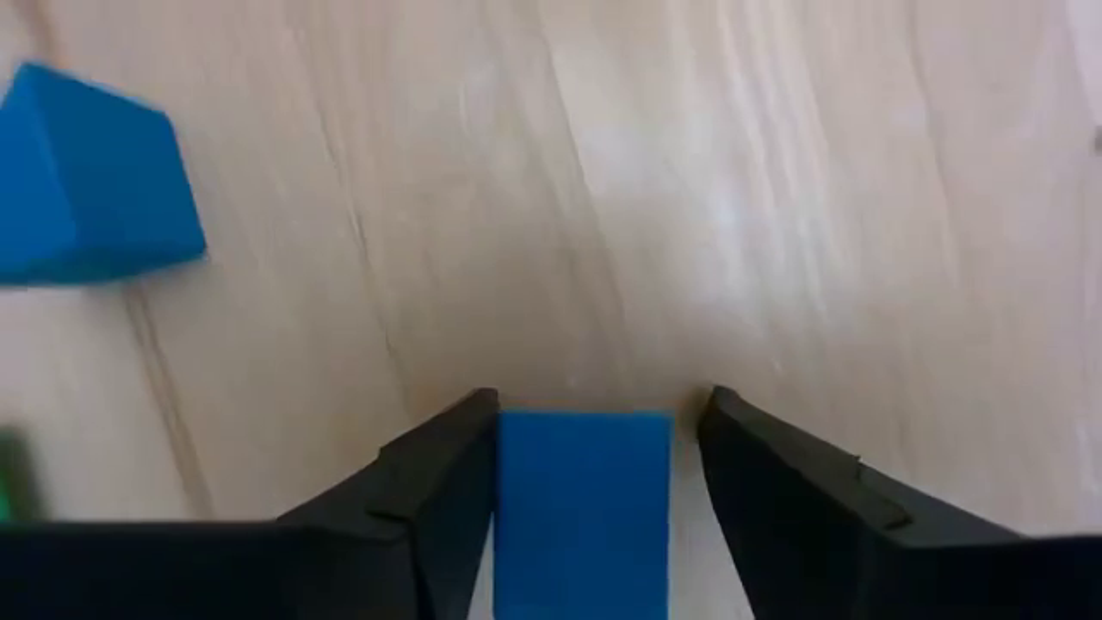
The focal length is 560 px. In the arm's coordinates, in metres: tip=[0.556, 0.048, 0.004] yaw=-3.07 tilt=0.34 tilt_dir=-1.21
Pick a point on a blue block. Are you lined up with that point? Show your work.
Blue block: at (584, 502)
Where the gripper would land: (605, 407)
Offset right in the image ≈ -0.004 m
Offset up in the image ≈ -0.012 m
Image right, in the arm's axes = (cos(yaw), sin(yaw)) = (cos(-3.07), sin(-3.07)) = (-0.997, -0.072)
Image up, in the arm's axes = (-sin(yaw), cos(yaw)) = (0.072, -0.997)
Move = offset right × image right + offset up × image up = -0.004 × (-0.997, -0.072) + (-0.012) × (0.072, -0.997) = (0.003, 0.012) m
Target = tip + move = (0.556, 0.048) + (0.003, 0.012) = (0.559, 0.060) m
Distance to move = √(0.003² + 0.012²) = 0.012 m
Lined up (within 0.02 m)? 0.012 < 0.02, so yes
